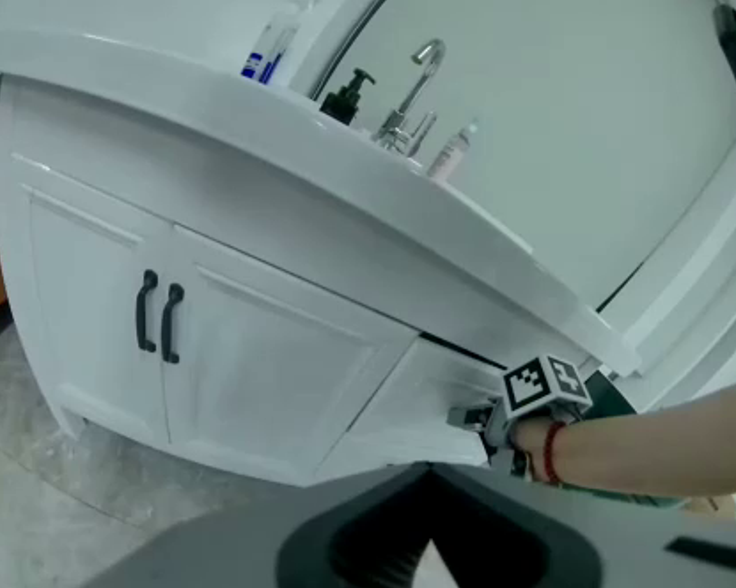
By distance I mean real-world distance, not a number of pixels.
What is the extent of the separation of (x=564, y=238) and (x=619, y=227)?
30.7 centimetres

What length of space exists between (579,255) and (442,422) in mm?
1028

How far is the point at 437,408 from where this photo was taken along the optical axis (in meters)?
0.389

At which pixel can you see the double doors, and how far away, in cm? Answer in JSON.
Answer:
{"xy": [208, 339], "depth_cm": 32.1}

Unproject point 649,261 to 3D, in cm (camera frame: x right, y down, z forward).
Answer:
(137.5, -22.8, 88.8)

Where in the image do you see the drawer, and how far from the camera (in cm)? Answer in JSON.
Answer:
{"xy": [408, 390], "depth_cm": 36.7}

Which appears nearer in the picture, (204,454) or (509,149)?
(204,454)

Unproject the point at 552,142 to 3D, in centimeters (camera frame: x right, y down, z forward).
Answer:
(59.4, -55.3, 73.4)

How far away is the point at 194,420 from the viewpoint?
402mm

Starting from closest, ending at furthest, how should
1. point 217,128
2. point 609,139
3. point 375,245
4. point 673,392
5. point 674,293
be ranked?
point 217,128 → point 375,245 → point 609,139 → point 674,293 → point 673,392

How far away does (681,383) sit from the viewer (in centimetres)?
133.3

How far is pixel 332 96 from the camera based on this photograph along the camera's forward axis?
1.643 ft

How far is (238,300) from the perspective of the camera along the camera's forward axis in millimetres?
296

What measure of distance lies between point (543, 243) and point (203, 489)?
4.500 ft

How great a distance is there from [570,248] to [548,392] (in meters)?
1.011

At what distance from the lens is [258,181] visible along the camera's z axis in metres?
0.236

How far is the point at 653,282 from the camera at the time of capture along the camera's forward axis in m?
0.847

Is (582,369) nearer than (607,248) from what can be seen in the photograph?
Yes

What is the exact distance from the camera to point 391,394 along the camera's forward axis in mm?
370
